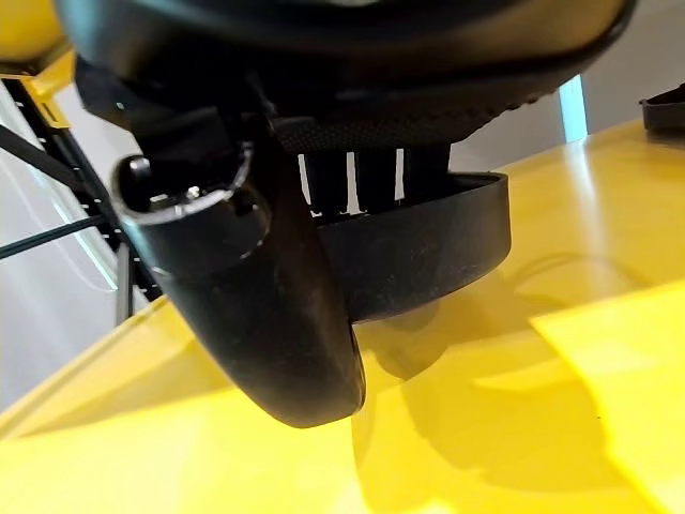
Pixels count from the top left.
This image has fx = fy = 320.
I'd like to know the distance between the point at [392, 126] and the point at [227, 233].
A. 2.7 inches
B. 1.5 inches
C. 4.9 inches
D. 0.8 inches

B. 1.5 inches

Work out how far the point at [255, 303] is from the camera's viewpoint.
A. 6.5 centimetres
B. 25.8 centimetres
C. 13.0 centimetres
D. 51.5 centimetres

A. 6.5 centimetres

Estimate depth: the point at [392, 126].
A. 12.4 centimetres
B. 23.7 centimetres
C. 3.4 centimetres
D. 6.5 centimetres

D. 6.5 centimetres

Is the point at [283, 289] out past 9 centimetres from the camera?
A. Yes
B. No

B. No

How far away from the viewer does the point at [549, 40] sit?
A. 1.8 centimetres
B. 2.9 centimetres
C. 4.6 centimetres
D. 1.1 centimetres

C. 4.6 centimetres

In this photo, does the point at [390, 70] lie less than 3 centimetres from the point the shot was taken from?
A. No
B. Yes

A. No

